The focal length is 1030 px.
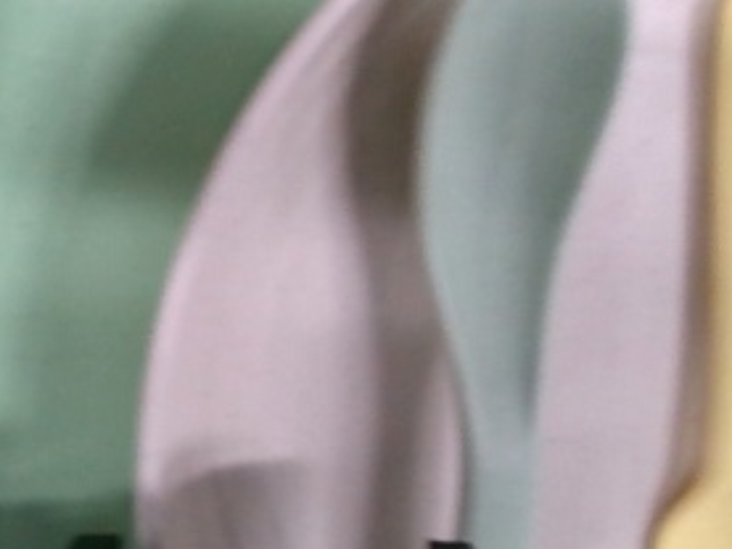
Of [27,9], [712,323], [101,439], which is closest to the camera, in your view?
[27,9]

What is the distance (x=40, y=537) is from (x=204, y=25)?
8.5 cm

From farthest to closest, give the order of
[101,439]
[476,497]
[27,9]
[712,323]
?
[712,323] → [476,497] → [101,439] → [27,9]

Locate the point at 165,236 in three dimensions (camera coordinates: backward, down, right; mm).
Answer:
(-158, -6, -31)

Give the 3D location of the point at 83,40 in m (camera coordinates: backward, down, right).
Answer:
(-0.144, -0.033, -0.040)

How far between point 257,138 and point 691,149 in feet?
0.31

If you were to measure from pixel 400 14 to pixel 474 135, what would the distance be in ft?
0.07

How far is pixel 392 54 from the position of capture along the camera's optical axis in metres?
0.16

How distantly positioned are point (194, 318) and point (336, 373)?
3.2cm

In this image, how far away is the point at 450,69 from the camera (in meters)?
0.15

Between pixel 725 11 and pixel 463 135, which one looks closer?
pixel 463 135

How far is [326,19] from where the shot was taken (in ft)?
0.45

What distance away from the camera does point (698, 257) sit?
0.20 metres

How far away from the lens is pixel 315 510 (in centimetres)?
17.5

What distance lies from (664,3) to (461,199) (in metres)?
0.06

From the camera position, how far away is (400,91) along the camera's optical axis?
0.16m

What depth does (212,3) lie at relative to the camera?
0.496 feet

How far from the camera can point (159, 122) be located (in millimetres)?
153

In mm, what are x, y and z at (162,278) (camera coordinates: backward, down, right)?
(-159, 1, -32)

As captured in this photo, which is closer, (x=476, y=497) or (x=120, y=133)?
(x=120, y=133)

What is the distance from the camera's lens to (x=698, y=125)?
0.20 metres

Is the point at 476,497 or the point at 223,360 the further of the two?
the point at 476,497

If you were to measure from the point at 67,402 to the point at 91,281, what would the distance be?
0.02 metres
